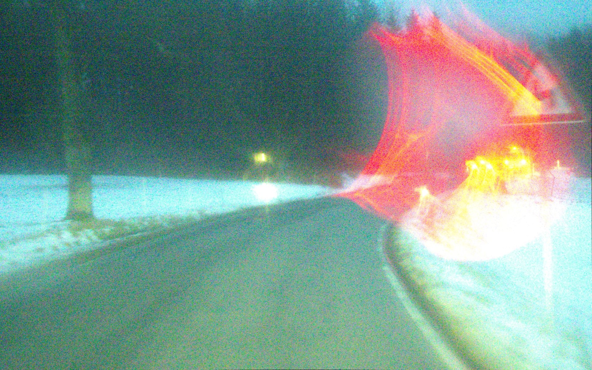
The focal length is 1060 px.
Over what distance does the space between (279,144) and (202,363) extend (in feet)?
125

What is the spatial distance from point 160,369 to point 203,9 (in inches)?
981

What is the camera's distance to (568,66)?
986 centimetres

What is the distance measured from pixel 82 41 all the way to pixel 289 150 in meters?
17.6

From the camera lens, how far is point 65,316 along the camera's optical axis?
450 inches

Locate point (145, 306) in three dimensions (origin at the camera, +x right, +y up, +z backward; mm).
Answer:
(-1681, -1415, -12008)

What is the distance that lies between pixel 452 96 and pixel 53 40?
69.6ft

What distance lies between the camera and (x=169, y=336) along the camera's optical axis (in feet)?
31.5

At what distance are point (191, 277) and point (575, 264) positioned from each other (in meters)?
8.80

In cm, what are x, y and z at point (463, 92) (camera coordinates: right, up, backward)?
(161, 84, -1003)

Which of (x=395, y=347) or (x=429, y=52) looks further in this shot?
(x=429, y=52)

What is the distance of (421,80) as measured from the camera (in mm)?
10119

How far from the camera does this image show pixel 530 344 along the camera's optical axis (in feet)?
31.5

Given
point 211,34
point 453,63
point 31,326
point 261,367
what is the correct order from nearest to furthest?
point 261,367 → point 453,63 → point 31,326 → point 211,34

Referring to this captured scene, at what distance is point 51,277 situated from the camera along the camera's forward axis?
1675 cm

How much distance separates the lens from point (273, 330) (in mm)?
9988

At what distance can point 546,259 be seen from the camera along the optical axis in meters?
20.8

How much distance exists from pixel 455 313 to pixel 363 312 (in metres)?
1.13

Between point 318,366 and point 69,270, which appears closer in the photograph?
point 318,366

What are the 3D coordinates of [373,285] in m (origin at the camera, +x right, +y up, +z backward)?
(1.06, -1.38, -14.16)

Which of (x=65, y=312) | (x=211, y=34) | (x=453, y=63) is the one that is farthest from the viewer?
(x=211, y=34)

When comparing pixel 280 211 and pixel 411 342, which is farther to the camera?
pixel 280 211

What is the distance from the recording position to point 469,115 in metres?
10.0
